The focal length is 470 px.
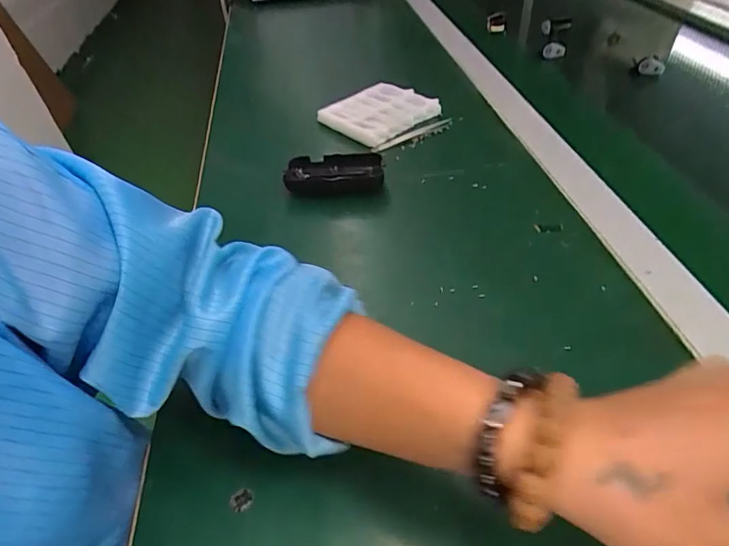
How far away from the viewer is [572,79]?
1.019 metres

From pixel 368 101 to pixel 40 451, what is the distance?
559 mm

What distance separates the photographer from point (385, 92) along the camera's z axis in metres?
0.635

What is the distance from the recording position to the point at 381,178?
1.642 ft

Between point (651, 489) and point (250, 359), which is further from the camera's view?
point (250, 359)

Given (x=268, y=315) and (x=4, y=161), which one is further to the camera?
(x=268, y=315)

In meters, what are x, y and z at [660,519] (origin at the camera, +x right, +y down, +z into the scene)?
(0.110, 0.092, 0.175)

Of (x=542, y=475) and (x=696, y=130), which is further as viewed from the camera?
(x=696, y=130)

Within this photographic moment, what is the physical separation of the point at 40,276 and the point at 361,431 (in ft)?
0.542

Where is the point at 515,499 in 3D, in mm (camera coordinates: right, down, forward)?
(61, 92, 190)

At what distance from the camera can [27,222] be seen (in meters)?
0.197

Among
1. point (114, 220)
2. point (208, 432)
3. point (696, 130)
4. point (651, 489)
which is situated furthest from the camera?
point (696, 130)

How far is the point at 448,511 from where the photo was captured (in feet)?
0.922

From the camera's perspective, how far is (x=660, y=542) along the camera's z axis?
0.177 metres

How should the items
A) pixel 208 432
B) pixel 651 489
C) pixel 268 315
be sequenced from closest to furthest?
pixel 651 489 → pixel 268 315 → pixel 208 432

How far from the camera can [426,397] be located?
8.84 inches

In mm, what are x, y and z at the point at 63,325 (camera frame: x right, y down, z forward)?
(-132, 23, 206)

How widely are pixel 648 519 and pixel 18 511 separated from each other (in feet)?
0.819

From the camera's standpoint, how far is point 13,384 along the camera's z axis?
0.616 feet

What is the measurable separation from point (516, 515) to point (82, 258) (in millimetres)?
216

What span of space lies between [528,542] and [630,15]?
946mm

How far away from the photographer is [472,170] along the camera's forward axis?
1.788 feet

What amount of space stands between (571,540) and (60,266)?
29.4 centimetres
